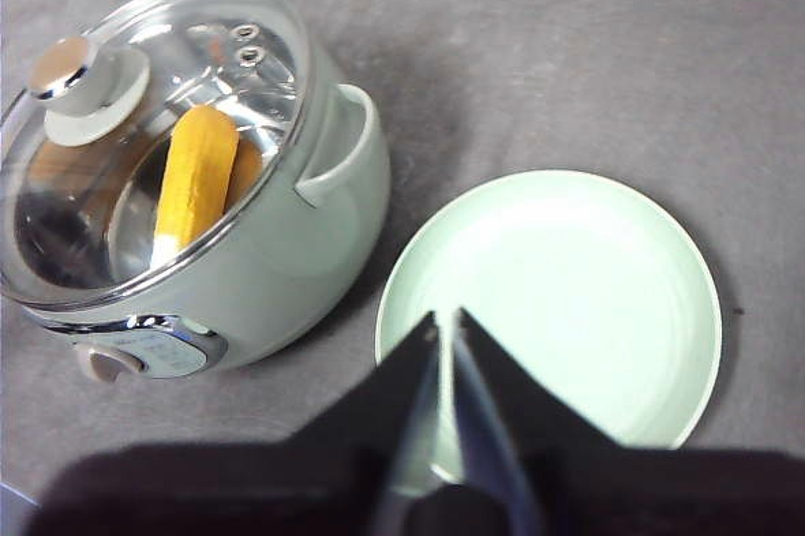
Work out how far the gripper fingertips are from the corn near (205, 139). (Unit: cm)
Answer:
~35.1 centimeters
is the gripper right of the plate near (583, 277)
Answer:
no
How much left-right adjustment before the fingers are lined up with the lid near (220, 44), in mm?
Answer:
left 154 millimeters
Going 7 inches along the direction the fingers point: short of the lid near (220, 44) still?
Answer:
yes
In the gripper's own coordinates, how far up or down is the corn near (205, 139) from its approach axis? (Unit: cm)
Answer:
down 4.0 centimeters
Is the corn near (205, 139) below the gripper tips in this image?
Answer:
no
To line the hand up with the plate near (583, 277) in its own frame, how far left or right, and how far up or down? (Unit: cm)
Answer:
right 8.5 centimeters and down 10.8 centimeters
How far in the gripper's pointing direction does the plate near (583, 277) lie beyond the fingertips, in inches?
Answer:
~8.9 inches
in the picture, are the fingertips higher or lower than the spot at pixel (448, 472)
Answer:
higher
